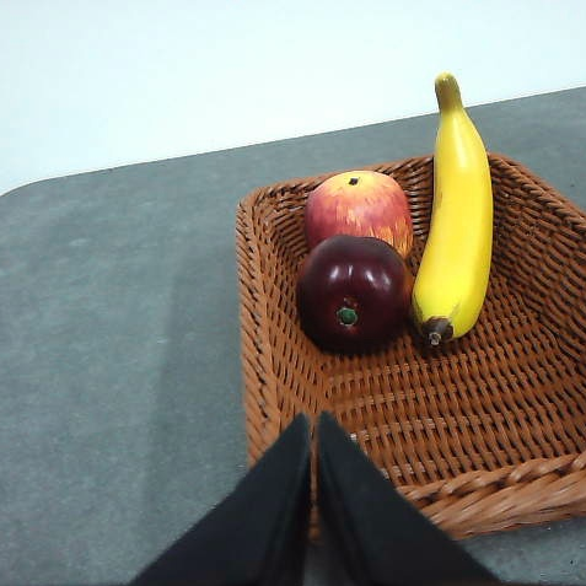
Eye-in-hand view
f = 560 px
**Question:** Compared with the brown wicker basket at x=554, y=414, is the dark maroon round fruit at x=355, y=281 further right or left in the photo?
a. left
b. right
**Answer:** a

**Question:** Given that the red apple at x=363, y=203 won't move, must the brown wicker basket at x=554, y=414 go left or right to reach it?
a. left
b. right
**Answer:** a

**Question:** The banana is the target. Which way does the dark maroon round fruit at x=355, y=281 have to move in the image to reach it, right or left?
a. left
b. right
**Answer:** b

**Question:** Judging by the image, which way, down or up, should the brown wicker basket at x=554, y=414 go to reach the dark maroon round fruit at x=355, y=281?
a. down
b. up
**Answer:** b

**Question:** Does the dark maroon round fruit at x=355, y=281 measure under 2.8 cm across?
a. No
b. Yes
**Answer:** a

